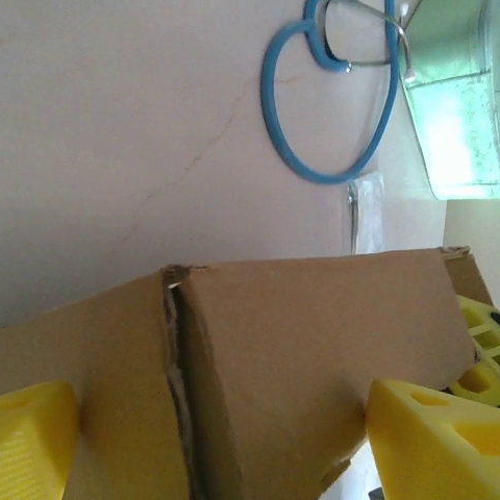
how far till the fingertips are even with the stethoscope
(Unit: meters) 0.317
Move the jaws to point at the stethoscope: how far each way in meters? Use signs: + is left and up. -0.094, 0.066
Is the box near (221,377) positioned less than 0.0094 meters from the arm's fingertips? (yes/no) no
